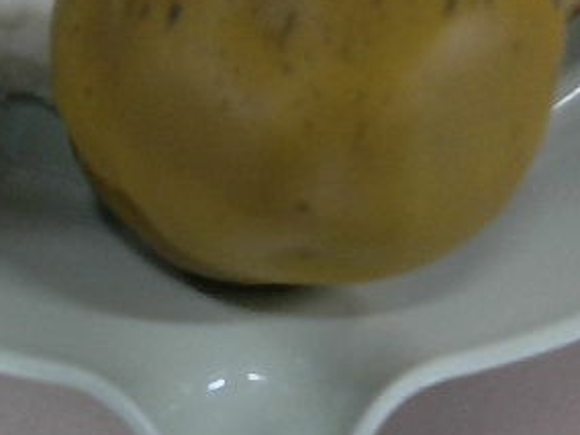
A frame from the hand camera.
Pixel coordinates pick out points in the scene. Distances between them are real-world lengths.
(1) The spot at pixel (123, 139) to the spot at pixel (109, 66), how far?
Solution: approximately 0.4 inches
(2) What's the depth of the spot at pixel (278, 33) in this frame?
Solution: approximately 4.6 inches
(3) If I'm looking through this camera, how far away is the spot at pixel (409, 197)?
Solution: approximately 4.9 inches
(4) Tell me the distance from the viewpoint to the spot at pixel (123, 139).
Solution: approximately 5.1 inches
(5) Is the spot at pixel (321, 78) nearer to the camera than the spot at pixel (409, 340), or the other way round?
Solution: the spot at pixel (321, 78)
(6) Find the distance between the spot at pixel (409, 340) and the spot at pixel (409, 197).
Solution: approximately 1.0 inches
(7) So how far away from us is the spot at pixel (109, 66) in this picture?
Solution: approximately 5.0 inches
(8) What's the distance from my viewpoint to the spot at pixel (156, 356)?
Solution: approximately 5.4 inches
